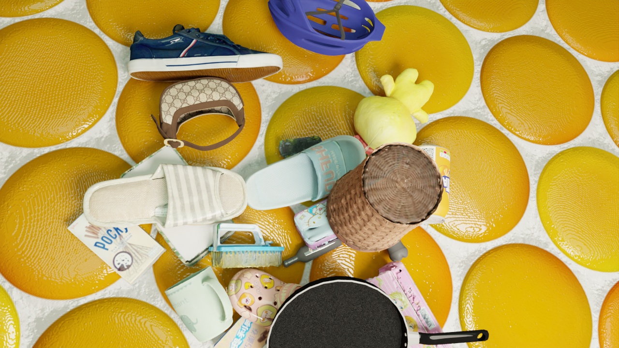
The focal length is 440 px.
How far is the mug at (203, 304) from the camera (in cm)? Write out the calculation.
Edge pixels: (185, 277), (220, 334)
Physical size across the line of sight ≈ 10.9 cm
Apparent size = √((220 - 185)² + (334 - 277)²) = 67 px
Depth = focal length × physical size / apparent size = 440 × 10.9 / 67 = 71.6 cm
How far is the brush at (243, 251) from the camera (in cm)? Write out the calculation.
Edge pixels: (208, 247), (284, 247)
Physical size across the line of sight ≈ 13.2 cm
Apparent size = 284 - 208 = 76 px
Depth = focal length × physical size / apparent size = 440 × 13.2 / 76 = 76.4 cm
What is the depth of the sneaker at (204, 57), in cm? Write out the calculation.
Edge pixels: (130, 55), (281, 57)
Physical size across the line of sight ≈ 29.3 cm
Apparent size = √((281 - 130)² + (57 - 55)²) = 151 px
Depth = focal length × physical size / apparent size = 440 × 29.3 / 151 = 85.4 cm
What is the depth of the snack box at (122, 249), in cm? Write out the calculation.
Edge pixels: (81, 214), (144, 271)
Physical size across the line of sight ≈ 14.8 cm
Apparent size = √((144 - 81)² + (271 - 214)²) = 85 px
Depth = focal length × physical size / apparent size = 440 × 14.8 / 85 = 76.6 cm
